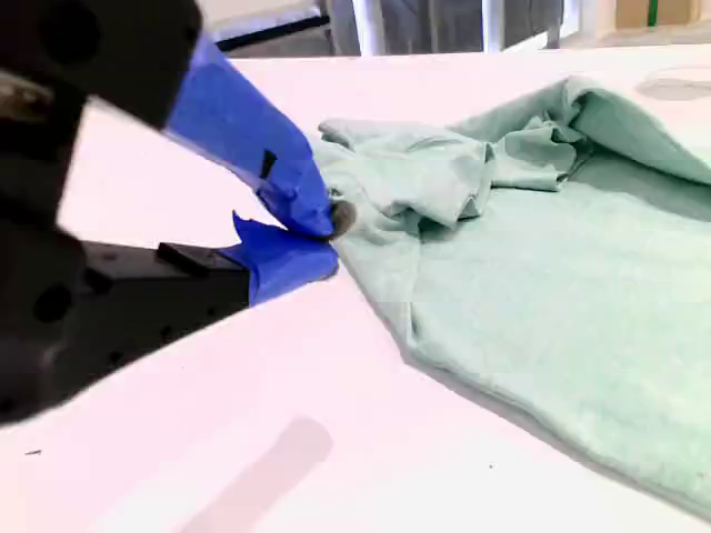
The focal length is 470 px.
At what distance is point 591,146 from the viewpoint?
0.872 feet
